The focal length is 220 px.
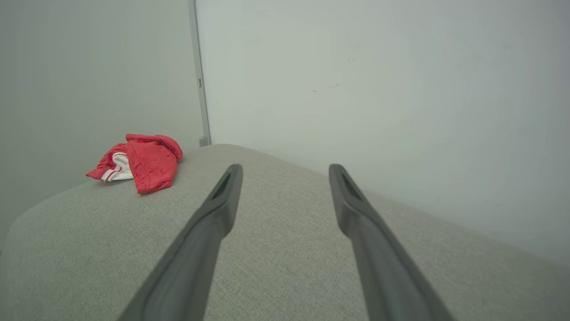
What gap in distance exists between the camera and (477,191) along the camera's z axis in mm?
463

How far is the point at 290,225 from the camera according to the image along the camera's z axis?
319 millimetres

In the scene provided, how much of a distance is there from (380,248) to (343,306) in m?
0.194

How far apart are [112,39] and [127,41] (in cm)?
4.5

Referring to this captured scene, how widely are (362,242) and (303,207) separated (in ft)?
0.966

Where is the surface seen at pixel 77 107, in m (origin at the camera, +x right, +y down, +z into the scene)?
(-0.681, -0.168, 0.691)

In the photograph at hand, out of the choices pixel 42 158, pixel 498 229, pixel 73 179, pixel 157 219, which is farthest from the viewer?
pixel 73 179

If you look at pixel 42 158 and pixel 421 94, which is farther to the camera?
pixel 42 158

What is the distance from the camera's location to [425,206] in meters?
0.539

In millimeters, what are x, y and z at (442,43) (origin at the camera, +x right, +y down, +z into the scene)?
(324, -235, 431)

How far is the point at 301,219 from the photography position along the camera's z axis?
33.1 cm

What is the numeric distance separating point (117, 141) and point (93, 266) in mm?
700

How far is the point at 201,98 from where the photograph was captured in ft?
3.337

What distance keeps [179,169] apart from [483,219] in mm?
691

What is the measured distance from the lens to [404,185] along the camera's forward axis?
0.559 m

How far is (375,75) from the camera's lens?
1.739 feet

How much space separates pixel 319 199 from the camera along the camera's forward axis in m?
0.391

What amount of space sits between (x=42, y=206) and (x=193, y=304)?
21.10 inches

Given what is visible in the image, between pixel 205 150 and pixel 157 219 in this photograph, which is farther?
pixel 205 150

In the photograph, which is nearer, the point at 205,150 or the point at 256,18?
the point at 205,150

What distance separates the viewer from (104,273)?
25.0 cm

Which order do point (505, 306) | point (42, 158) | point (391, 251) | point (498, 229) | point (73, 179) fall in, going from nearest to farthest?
point (391, 251) < point (505, 306) < point (498, 229) < point (42, 158) < point (73, 179)

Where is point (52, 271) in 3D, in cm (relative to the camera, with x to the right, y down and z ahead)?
(-29.2, 14.3, 25.6)
